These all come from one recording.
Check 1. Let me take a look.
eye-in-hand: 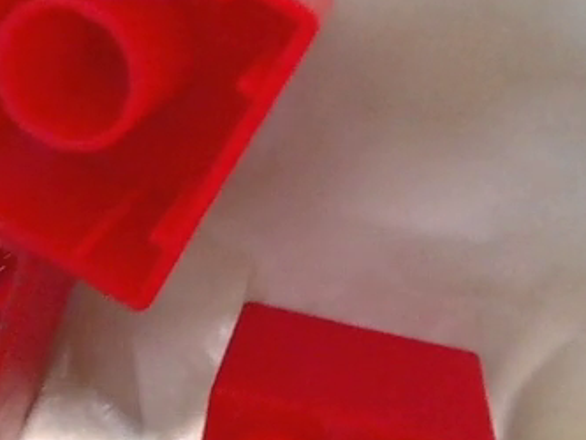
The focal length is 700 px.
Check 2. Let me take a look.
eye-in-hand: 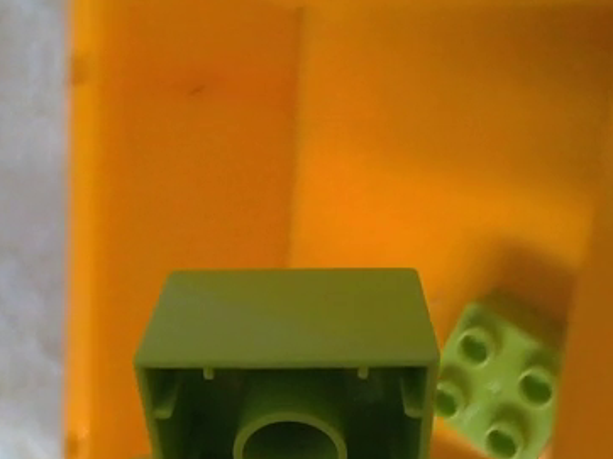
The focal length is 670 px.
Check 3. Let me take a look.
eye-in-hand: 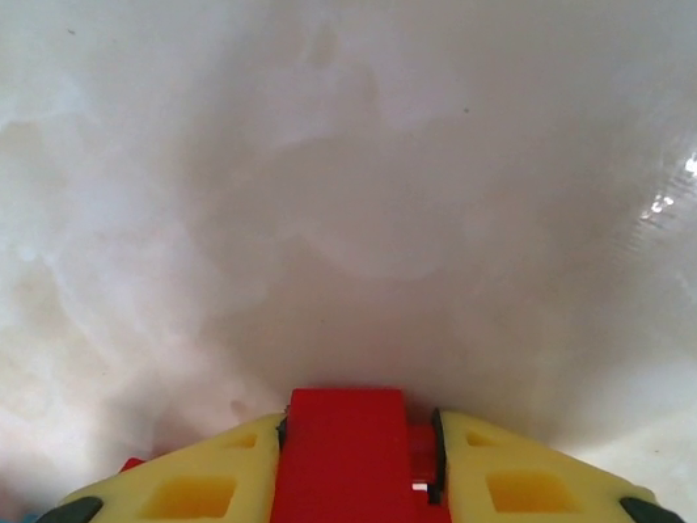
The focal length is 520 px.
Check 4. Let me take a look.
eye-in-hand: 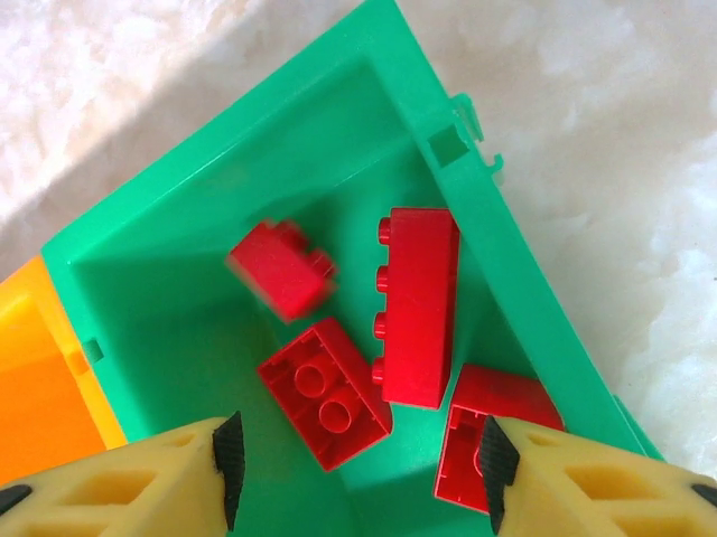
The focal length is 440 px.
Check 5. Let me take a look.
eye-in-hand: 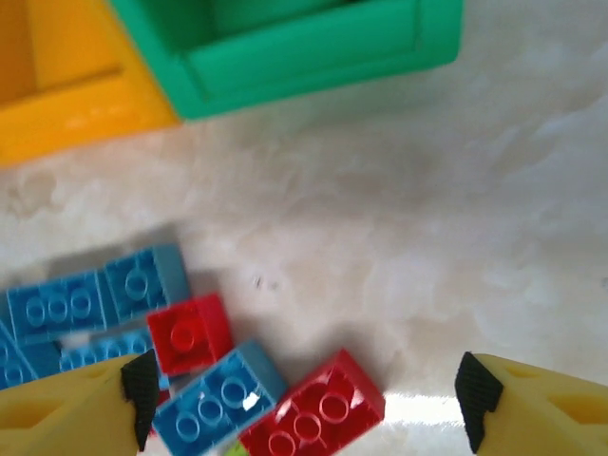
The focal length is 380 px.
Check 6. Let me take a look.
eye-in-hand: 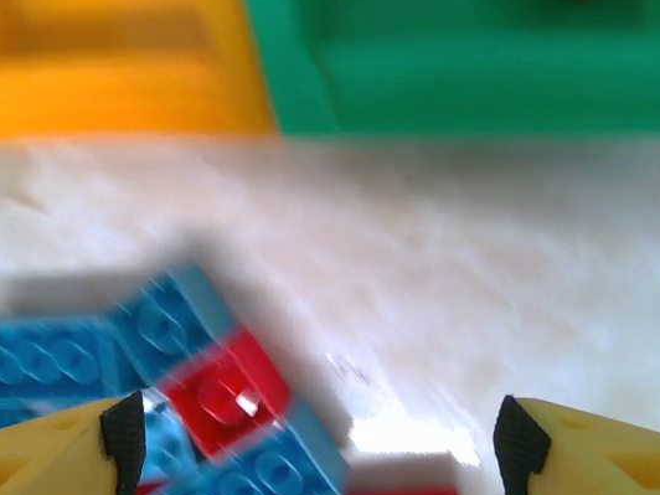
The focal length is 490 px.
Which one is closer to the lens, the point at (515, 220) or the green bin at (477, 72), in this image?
the green bin at (477, 72)
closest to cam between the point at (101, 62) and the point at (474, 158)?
the point at (101, 62)
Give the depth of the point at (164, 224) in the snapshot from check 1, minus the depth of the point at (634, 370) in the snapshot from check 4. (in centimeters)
-9.2 cm
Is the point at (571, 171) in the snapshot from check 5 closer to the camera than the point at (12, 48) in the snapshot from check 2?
yes
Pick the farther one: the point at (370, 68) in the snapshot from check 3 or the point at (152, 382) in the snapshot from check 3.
the point at (152, 382) in the snapshot from check 3
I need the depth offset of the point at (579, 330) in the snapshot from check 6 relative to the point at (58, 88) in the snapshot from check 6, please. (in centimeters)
~2.7 cm
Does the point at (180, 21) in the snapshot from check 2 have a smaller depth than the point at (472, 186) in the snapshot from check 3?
no
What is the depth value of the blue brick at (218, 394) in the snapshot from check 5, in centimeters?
~18.0 cm
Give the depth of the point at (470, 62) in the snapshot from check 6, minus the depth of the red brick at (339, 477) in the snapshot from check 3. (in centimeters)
4.4 cm
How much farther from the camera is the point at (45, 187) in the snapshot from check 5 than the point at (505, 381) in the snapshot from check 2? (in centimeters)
7.4 cm
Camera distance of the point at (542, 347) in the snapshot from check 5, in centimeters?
~16.2 cm
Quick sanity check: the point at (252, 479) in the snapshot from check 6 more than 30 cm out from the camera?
no
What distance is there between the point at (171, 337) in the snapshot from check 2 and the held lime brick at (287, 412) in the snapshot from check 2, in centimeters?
~1.6 cm
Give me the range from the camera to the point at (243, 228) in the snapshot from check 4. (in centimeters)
~17.6 cm
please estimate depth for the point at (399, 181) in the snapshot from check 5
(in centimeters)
~17.6 cm
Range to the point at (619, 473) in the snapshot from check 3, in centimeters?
~9.3 cm
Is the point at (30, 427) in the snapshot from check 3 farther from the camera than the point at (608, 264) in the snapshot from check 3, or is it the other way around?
the point at (30, 427) in the snapshot from check 3
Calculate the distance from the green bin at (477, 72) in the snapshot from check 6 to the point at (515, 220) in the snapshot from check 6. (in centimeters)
~6.1 cm
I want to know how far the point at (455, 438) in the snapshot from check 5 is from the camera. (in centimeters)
~17.2 cm
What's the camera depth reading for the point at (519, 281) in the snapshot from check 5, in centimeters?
~16.4 cm
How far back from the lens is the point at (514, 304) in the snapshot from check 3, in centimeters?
~8.2 cm
